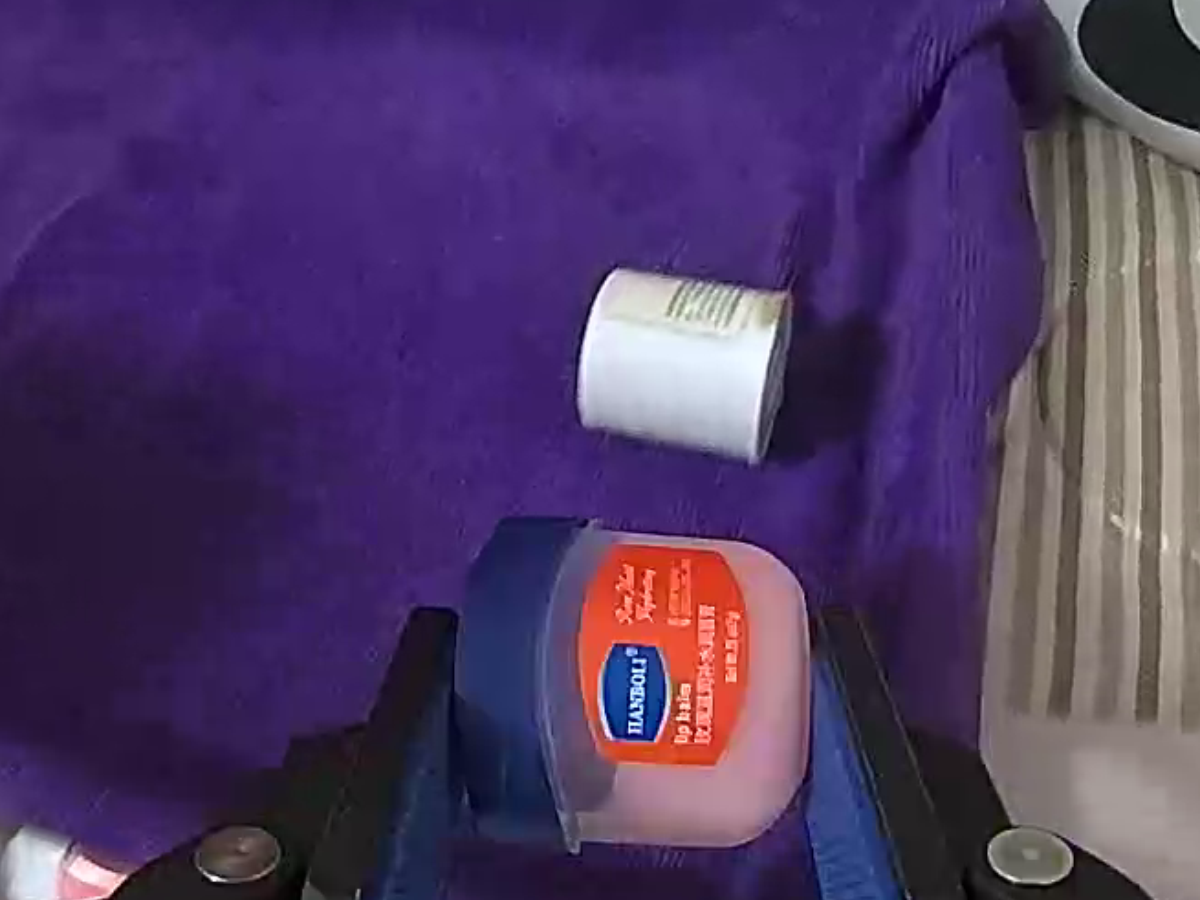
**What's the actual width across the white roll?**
1.3 inches

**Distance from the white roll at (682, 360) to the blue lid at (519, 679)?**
3.5 inches

